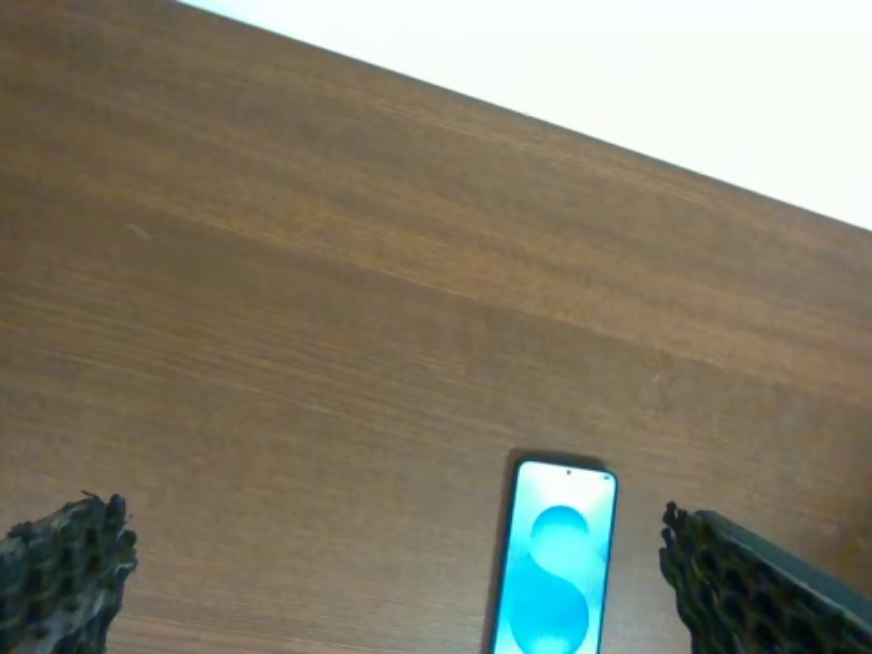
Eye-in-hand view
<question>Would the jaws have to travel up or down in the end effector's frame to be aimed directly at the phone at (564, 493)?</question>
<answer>Down</answer>
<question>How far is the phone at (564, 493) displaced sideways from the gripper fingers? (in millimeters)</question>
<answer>Right: 107 mm</answer>
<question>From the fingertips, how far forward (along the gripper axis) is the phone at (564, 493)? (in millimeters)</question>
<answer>~248 mm</answer>
